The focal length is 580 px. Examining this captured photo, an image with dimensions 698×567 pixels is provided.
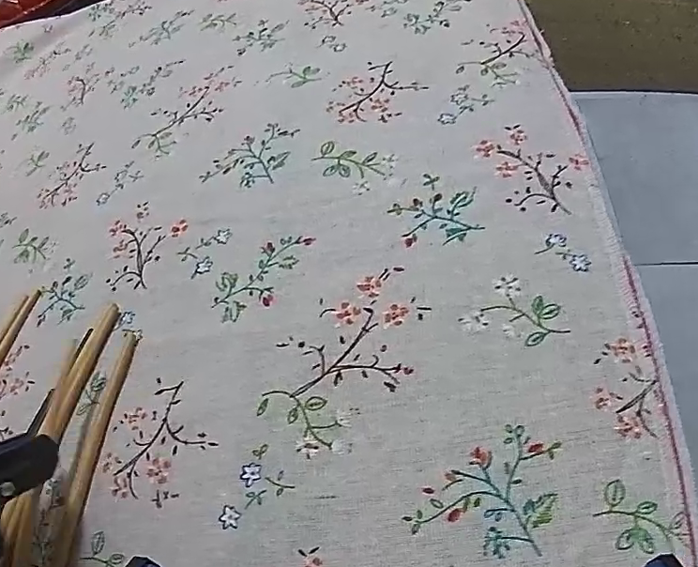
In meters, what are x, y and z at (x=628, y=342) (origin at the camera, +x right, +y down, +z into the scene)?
(0.104, 0.019, 0.199)

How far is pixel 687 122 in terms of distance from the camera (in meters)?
0.687

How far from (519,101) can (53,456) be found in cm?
27.7

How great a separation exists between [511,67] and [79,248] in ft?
0.857

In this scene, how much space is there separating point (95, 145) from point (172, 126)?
6.1cm

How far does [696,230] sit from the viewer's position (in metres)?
0.587

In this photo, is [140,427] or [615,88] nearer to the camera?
[140,427]

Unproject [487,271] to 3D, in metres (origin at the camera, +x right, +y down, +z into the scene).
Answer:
(0.056, -0.006, 0.231)

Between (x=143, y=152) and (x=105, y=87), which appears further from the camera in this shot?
(x=105, y=87)

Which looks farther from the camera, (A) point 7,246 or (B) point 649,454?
(A) point 7,246

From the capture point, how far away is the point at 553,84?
11.70 inches

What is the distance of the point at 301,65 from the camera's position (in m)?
0.348

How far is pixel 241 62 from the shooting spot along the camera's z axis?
368 mm

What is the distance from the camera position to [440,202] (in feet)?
0.852

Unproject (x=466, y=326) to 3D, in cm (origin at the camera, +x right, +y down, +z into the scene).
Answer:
(4.5, 1.6, 21.9)

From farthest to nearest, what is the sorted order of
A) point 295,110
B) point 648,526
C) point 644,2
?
point 644,2 → point 295,110 → point 648,526

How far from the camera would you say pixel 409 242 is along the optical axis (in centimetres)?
25.1

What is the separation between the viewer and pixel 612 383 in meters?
0.191

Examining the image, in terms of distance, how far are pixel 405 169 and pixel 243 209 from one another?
3.22 inches

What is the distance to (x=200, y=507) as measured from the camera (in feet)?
0.666

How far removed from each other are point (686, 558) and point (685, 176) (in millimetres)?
621

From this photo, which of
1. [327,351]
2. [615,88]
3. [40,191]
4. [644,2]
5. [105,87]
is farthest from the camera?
[644,2]

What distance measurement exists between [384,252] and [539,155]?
0.090 m
